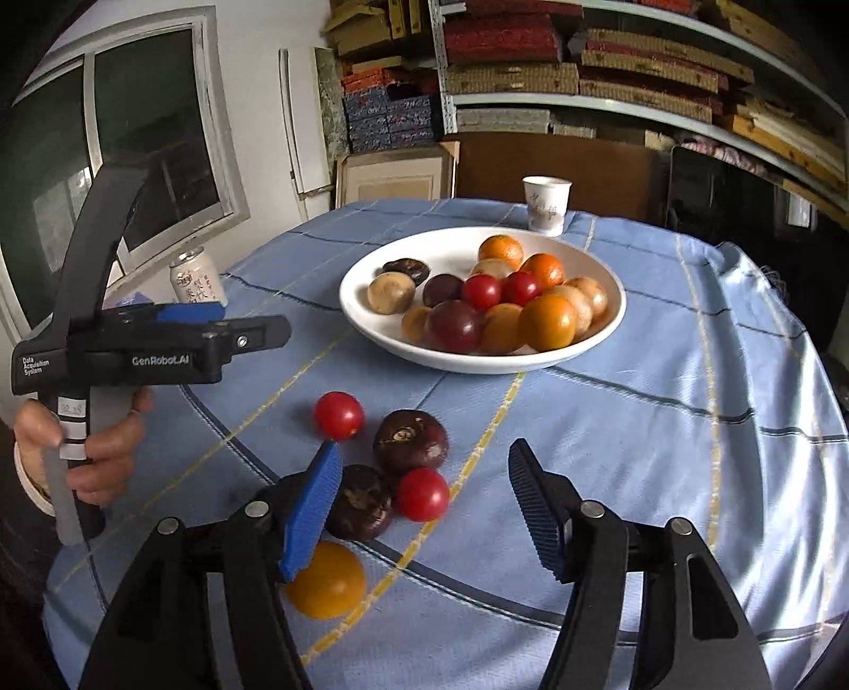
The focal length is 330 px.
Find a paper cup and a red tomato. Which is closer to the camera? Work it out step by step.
Paper cup: pixel (546, 195), depth: about 40.7 cm
Red tomato: pixel (337, 413), depth: about 18.9 cm
Depths: 18.9 < 40.7
Closer to the camera: red tomato
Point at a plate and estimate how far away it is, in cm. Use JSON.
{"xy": [449, 250], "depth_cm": 37.6}
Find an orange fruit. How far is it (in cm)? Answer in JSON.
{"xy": [549, 317], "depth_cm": 18.9}
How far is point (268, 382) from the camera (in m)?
0.25
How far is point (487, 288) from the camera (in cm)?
23.7
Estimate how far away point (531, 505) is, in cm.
9.0
